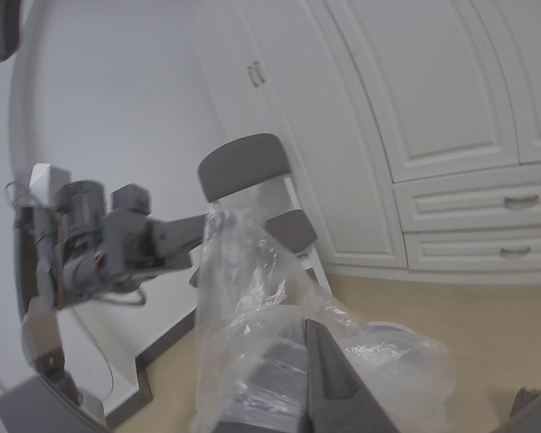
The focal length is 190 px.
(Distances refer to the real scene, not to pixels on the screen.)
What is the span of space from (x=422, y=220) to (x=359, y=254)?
32.7cm

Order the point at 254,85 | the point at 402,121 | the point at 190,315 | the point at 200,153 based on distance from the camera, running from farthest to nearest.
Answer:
the point at 200,153, the point at 190,315, the point at 254,85, the point at 402,121

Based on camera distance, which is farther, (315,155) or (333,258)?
(333,258)

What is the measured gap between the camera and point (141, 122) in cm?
95.5

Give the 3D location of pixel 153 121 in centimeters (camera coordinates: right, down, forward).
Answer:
(-69.1, -54.4, 99.5)

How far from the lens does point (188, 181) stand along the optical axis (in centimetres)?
113.4

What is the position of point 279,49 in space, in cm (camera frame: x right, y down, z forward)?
(1.2, -64.1, 61.6)

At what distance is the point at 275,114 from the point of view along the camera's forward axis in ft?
2.546

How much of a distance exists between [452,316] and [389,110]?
2.291 feet

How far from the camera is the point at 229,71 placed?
841mm

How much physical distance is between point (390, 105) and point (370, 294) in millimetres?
731

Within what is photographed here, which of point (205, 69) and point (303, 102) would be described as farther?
point (205, 69)

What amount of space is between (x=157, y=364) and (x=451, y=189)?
155.3 cm

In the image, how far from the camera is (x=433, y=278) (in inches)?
22.61

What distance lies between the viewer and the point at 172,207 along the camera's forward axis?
3.534 feet

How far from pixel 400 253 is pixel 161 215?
3.898 ft

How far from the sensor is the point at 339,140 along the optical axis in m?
0.633

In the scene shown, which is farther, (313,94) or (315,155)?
(315,155)

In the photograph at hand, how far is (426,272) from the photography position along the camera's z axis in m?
0.589

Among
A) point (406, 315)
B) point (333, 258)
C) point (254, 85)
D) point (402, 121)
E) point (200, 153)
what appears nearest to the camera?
point (402, 121)

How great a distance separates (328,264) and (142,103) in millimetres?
1398

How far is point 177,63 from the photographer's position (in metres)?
1.034

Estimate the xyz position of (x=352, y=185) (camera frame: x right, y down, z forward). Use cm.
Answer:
(30.3, -11.7, 67.4)
